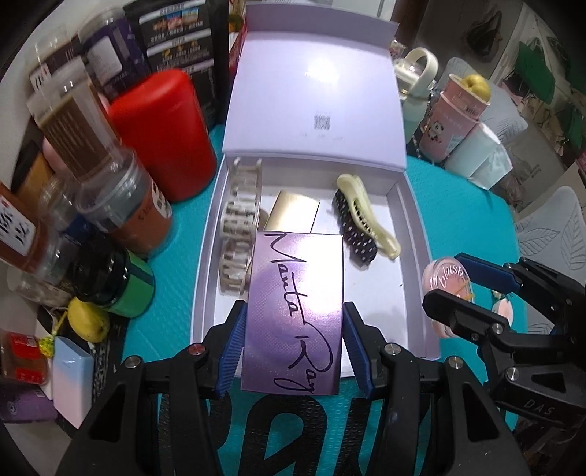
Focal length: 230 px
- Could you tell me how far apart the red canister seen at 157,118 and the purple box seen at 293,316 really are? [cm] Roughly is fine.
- Approx. 21 cm
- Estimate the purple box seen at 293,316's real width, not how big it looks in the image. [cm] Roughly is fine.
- Approx. 5 cm
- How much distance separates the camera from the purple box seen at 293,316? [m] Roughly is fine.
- Approx. 0.11 m
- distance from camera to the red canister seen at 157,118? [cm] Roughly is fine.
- Approx. 16 cm
